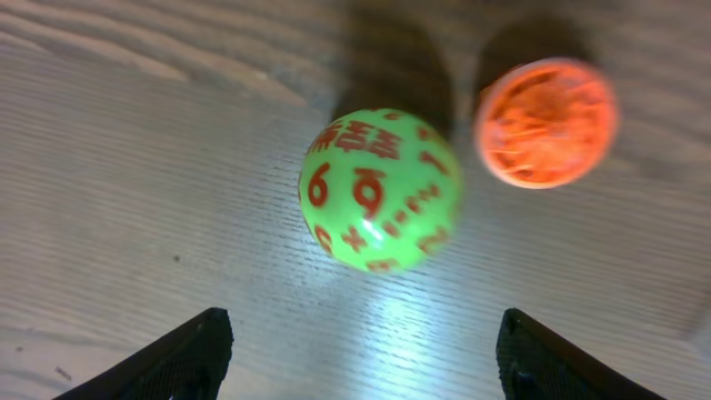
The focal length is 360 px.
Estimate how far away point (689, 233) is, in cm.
17.7
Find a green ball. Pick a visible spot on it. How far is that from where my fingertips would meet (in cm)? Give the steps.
Where the fingertips would meet: at (354, 327), depth ≈ 9.5 cm
Green ball: at (381, 172), depth ≈ 12.0 cm
Ahead = object depth - fingertip depth = 12.0 - 9.5 = 2.5 cm
Right of the fingertips ≈ 0.9 cm
Down from the fingertips ≈ -4.3 cm
Total distance = √(ahead² + right² + down²) = √(2.5² + 0.9² + (-4.3)²) = 5.1 cm
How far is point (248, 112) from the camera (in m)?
0.181
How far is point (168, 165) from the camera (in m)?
0.195
